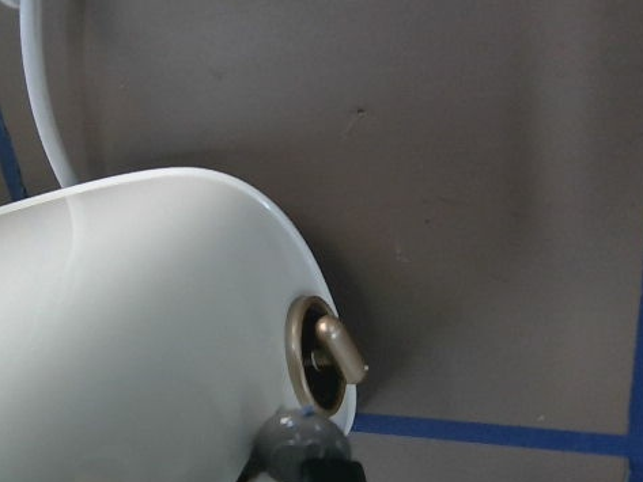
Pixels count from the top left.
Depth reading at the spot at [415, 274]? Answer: Approximately 22.8 centimetres
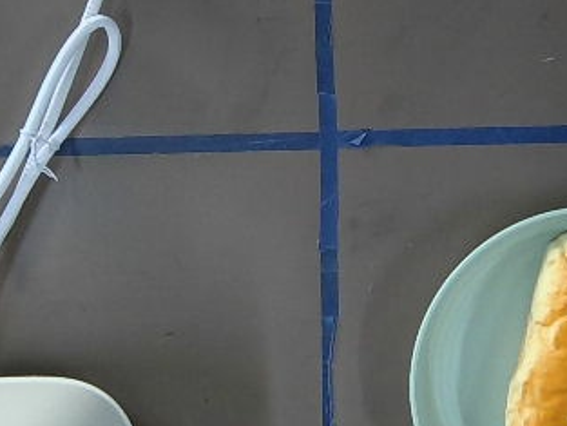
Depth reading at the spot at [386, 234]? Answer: Approximately 47.8 centimetres
